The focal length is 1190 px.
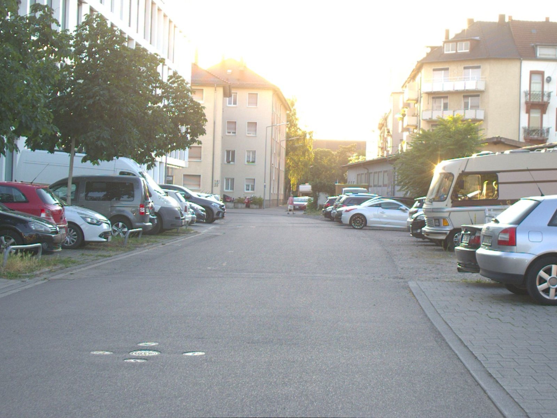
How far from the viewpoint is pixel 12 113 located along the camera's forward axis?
19962 mm

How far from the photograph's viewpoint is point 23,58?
64.9ft

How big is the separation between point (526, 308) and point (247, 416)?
7.64 meters

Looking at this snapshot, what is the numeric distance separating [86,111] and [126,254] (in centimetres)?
567

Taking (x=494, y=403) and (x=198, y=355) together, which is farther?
(x=198, y=355)

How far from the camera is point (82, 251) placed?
26155mm

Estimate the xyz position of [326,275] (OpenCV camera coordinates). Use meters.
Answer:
(0.81, 1.11, 20.28)

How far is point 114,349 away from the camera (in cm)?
1100

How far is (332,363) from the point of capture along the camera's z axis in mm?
10311

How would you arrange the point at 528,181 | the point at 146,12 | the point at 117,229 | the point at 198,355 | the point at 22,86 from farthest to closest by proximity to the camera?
the point at 146,12 → the point at 528,181 → the point at 117,229 → the point at 22,86 → the point at 198,355

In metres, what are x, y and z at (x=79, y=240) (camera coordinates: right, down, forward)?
(-4.69, 0.73, 28.02)

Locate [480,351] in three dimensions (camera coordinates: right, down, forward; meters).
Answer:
(1.87, 1.32, 11.09)

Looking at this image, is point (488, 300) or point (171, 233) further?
point (171, 233)

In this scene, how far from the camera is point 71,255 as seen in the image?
2384cm

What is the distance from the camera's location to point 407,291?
1715 centimetres

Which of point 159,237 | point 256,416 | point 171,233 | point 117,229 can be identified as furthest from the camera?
point 171,233

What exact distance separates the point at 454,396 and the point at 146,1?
6407cm

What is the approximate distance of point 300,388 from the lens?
9036 mm

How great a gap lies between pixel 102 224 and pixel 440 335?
16856 mm

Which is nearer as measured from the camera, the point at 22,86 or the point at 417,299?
the point at 417,299

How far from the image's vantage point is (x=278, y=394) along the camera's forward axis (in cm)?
881

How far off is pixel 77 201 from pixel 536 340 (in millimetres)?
18661

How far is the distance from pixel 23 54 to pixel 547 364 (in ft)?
39.9
